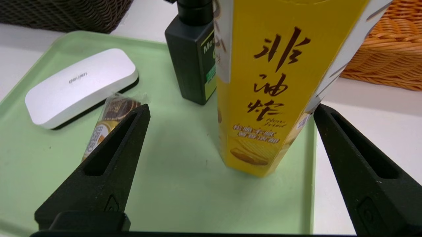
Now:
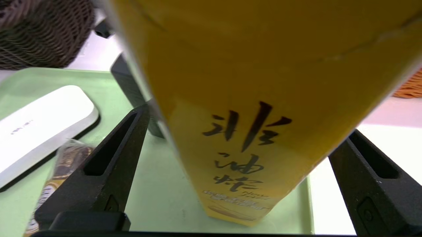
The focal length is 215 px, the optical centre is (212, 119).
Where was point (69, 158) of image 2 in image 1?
[116, 106]
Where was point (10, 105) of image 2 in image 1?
[62, 62]
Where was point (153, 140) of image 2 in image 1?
[183, 102]
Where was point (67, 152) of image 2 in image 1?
[115, 101]
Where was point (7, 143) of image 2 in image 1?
[66, 90]
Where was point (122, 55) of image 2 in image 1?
[174, 21]
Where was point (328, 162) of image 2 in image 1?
hidden
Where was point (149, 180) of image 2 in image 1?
[178, 134]
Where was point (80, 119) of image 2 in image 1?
[124, 77]
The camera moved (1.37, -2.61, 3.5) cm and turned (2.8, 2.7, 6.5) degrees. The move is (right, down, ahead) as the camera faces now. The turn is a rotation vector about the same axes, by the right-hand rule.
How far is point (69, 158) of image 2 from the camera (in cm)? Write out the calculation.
Same point in image 1: (116, 106)
Lens distortion: small
With the camera's turn undone = (116, 106) rotated by (-2.8, -2.7, -6.5) degrees = (103, 128)
Disparity in x = 103 - 69 = 34 px
Pixels from centre = 103 - 212 = -109 px
Depth = (focal length · move right - pixels from centre · move ahead) / disparity = (215 · 1.37 - (-109) · 3.5) / 34 = (294.55 - (-381.5)) / 34 = 676.05 / 34 = 19.9 cm
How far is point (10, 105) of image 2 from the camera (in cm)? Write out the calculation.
Same point in image 1: (62, 62)
Lens distortion: small
With the camera's turn undone = (62, 62) rotated by (-2.8, -2.7, -6.5) degrees = (43, 90)
Disparity in x = 43 - 10 = 33 px
Pixels from centre = 43 - 212 = -169 px
Depth = (focal length · move right - pixels from centre · move ahead) / disparity = (215 · 1.37 - (-169) · 3.5) / 33 = (294.55 - (-591.5)) / 33 = 886.05 / 33 = 26.8 cm
